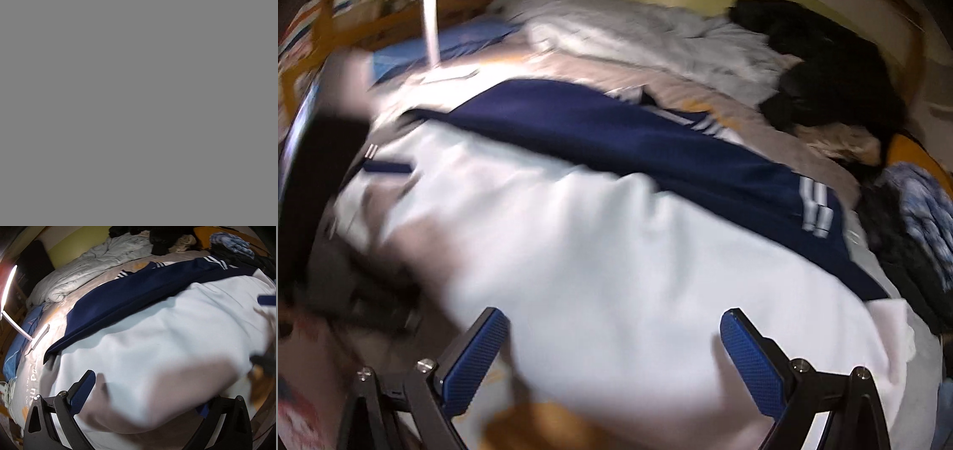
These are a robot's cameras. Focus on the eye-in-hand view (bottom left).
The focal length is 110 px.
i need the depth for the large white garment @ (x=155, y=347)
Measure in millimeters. 112
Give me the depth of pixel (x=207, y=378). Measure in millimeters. 75
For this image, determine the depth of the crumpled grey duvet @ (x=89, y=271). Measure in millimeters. 534
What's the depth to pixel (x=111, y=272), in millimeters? 491
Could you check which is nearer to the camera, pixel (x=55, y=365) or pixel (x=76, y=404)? pixel (x=76, y=404)
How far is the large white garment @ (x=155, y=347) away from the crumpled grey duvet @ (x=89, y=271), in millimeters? 708
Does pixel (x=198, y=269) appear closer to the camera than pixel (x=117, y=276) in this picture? Yes
